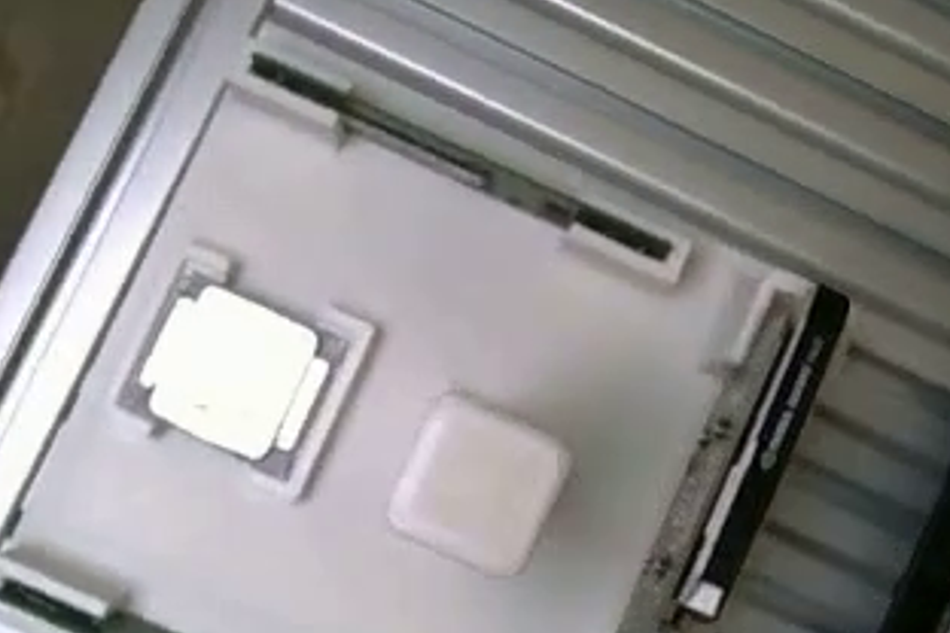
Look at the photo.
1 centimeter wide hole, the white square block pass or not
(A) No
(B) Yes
(A) No
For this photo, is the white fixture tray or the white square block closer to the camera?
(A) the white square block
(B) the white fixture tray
(A) the white square block
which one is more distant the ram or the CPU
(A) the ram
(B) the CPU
(B) the CPU
